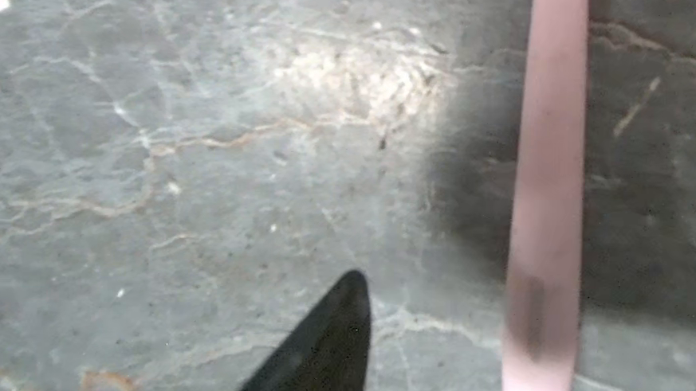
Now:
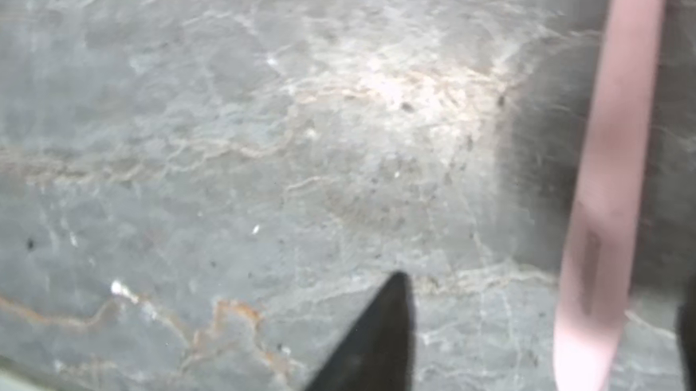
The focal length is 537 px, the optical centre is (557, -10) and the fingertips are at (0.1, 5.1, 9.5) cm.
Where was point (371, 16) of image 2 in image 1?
[229, 57]
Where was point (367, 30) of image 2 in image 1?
[226, 73]
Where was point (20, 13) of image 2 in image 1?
out of view
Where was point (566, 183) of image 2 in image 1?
[461, 228]
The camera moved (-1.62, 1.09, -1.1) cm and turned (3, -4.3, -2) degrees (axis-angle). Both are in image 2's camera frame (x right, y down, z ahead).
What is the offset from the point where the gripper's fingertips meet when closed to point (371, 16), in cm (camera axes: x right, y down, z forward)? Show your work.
Match in image 1: (229, 57)
Lens distortion: small
With the camera's turn undone = (229, 57) rotated by (-3, 4.3, 2) degrees = (277, 72)
Parallax in x = 277 - 371 = -94 px
Pixels from centre = 277 - 557 = -280 px
Depth = (focal length * move right - pixels from centre * move ahead) / parallax = (537 * (-1.62) - (-280) * (-1.1)) / (-94) = (-869.94 - 308) / (-94) = -1177.94 / (-94) = 12.5 cm
Right of the camera = (x - centre x) * depth / focal length = (371 - 557) * 12.5 / 537 = -4.3 cm
Down from the camera = (y - centre y) * depth / focal length = (16 - (-10)) * 12.5 / 537 = 0.6 cm
Offset = (right, down, depth) - fingertips = (-4.3, 0.6, 12.5) - (0.1, 5.1, 9.5) = (-4.4, -4.5, 3.0) cm
Between the fingers? no
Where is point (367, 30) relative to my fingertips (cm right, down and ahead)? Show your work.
Match in image 1: (226, 73)
Lens distortion: small
With the camera's turn undone = (226, 73) rotated by (-3, 4.3, 2) degrees = (274, 87)
Parallax in x = 274 - 367 = -93 px
Pixels from centre = 274 - 557 = -283 px
Depth = (focal length * move right - pixels from centre * move ahead) / parallax = (537 * (-1.62) - (-283) * (-1.1)) / (-93) = (-869.94 - 311.3) / (-93) = -1181.24 / (-93) = 12.7 cm
Right of the camera = (x - centre x) * depth / focal length = (367 - 557) * 12.7 / 537 = -4.5 cm
Down from the camera = (y - centre y) * depth / focal length = (30 - (-10)) * 12.7 / 537 = 0.9 cm
Offset = (right, down, depth) - fingertips = (-4.5, 0.9, 12.7) - (0.1, 5.1, 9.5) = (-4.6, -4.2, 3.2) cm
Between the fingers? no
